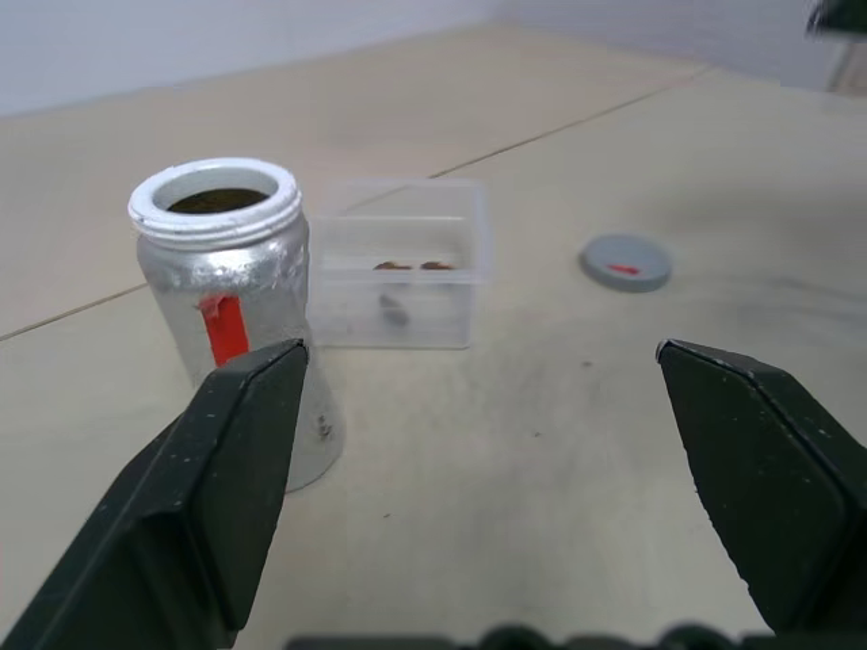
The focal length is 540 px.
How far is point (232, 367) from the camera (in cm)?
8.1
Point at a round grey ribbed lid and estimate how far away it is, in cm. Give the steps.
Position in the image: (625, 263)
Endpoints: (580, 263), (671, 263)
Size in pixels = 671 − 580 = 91 px
Actual size ≈ 5.3 cm
Depth = focal length × actual size / size in pixels = 540 × 5.3 / 91 = 31.5 cm
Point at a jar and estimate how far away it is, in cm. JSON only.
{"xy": [224, 240], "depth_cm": 14.3}
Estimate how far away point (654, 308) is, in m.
0.287
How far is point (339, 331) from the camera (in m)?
0.269
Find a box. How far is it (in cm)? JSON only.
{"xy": [398, 247], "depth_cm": 33.4}
